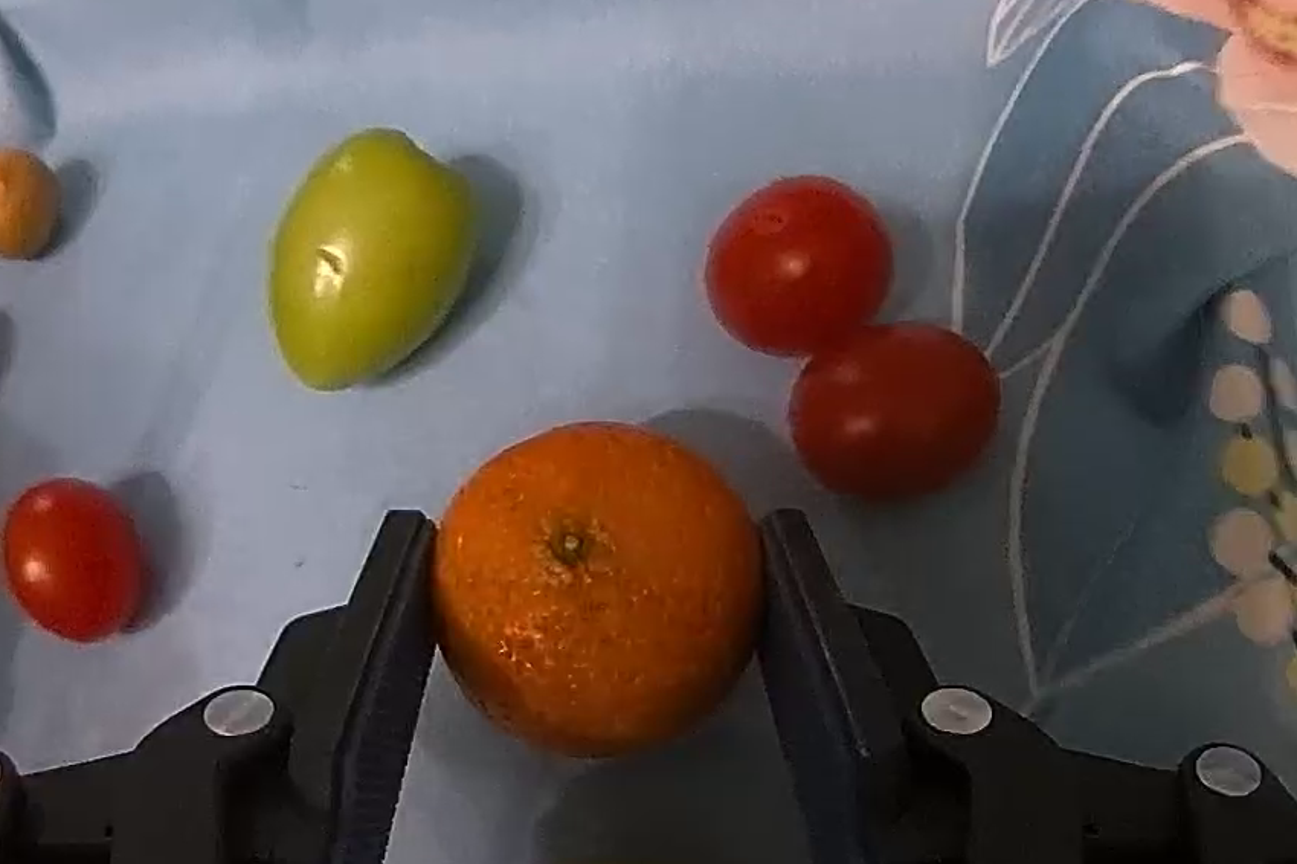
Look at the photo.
Suppose a pointer is wrongly resting on the green tomato seen at 370,257 instead of the smaller orange seen at 597,591. To fix it, should it slide left or right in the picture? Format: JSON
Answer: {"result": "right"}
If I tell someone to run a cable straight from the camera to one object, which needs less cable, the smaller orange seen at 597,591 or the green tomato seen at 370,257? Format: JSON
Answer: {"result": "the smaller orange"}
If I'm facing the camera, should I look to my left or right of the smaller orange seen at 597,591 to find the green tomato seen at 370,257? Format: JSON
Answer: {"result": "right"}
If a sensor reports each object's distance from the lens in meters, which reading would be lower, the smaller orange seen at 597,591 or the green tomato seen at 370,257? Format: JSON
Answer: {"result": "the smaller orange"}
